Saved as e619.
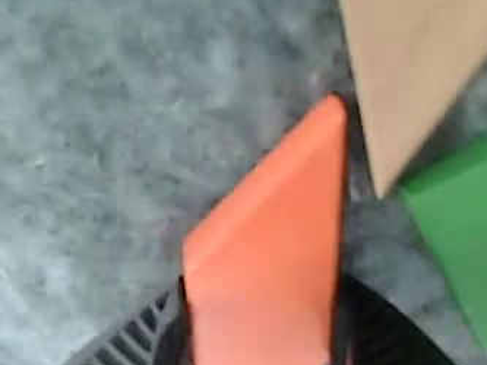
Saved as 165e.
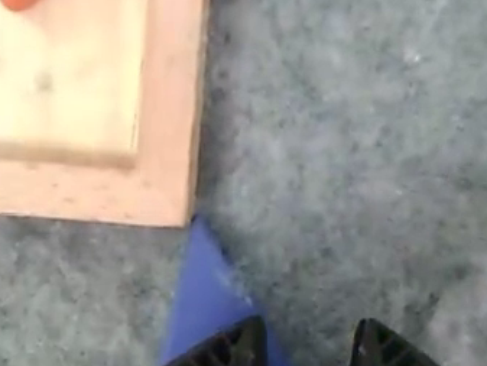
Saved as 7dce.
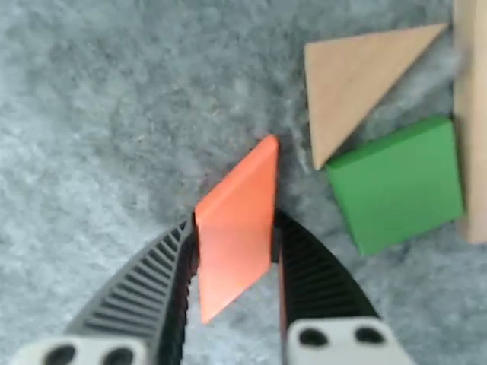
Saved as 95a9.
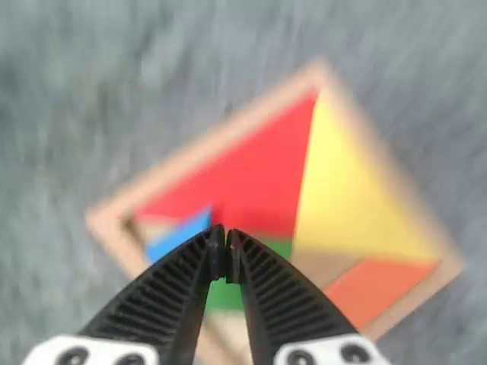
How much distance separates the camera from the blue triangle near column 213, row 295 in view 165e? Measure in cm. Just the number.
13.2
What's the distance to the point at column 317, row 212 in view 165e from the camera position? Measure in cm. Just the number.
13.5
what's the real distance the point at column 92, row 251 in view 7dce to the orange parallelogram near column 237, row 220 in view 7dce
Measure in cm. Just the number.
5.2
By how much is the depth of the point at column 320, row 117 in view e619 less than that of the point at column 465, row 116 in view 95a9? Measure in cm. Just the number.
8.8
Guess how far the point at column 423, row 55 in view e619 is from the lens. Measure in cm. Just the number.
9.1
